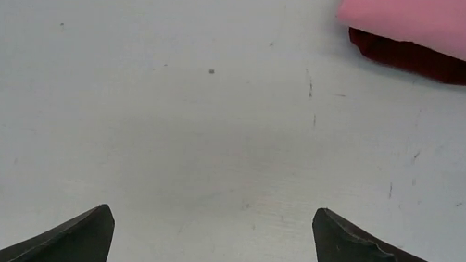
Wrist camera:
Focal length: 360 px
Work out how far left or right the pink cloth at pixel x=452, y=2 is from the claw. (in inches) A rough figure will do.

8 to the right

How much reach is still needed along the approach axis to get level with the pink cloth in inches? A rough figure will do.

9

